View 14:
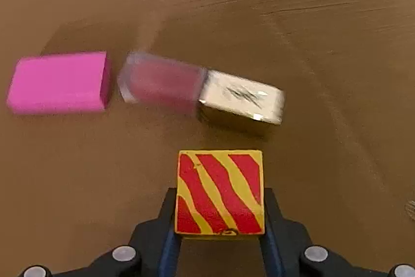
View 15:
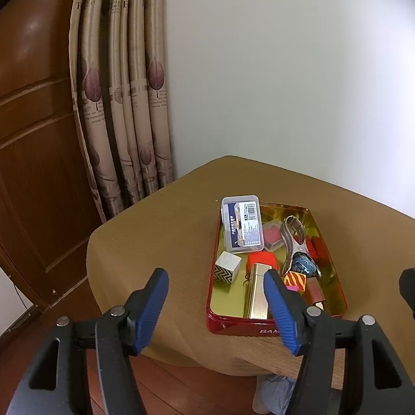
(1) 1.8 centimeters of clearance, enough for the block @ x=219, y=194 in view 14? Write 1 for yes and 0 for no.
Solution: 0
